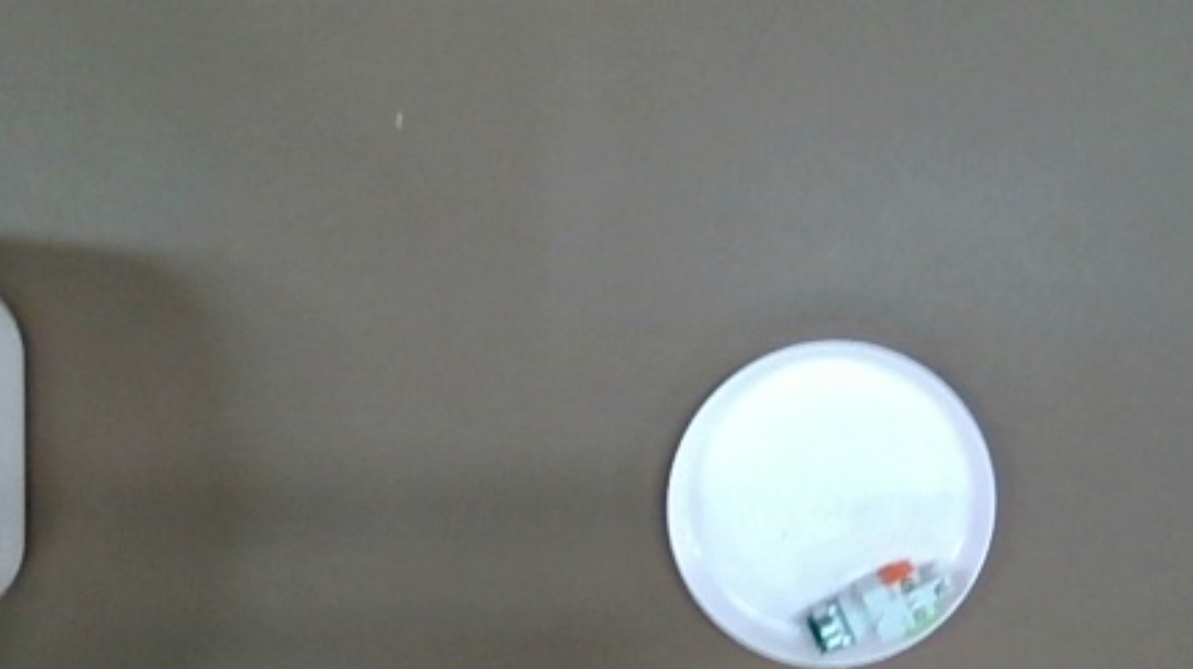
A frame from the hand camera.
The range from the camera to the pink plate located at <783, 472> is 61.5 cm.
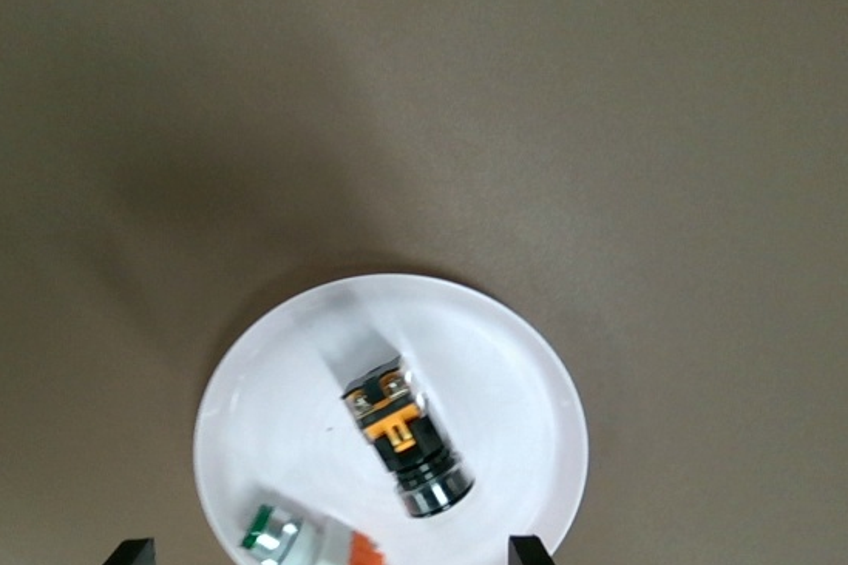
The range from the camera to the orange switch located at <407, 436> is 25.7 cm.
